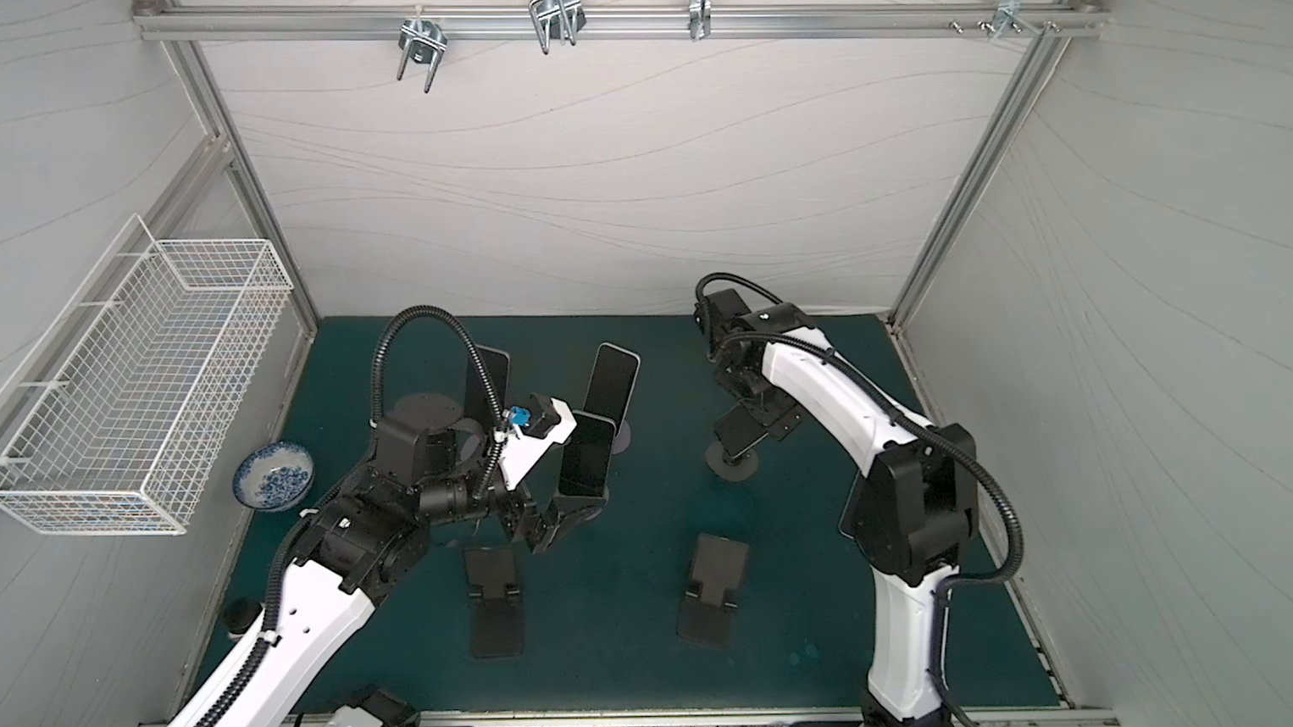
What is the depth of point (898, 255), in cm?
117.1
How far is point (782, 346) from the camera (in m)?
0.66
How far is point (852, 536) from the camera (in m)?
0.60
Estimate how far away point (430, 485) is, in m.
0.56
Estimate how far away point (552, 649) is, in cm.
84.0
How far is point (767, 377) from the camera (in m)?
0.69
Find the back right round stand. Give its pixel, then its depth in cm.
(739, 468), 103.1 cm
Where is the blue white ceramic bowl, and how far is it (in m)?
(286, 470), 0.998 m
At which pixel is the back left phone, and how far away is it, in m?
(485, 383), 0.552 m
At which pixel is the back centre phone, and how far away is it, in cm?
(615, 372), 97.2 cm
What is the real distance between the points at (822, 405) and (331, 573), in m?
0.47
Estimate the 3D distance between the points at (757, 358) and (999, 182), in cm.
64.5
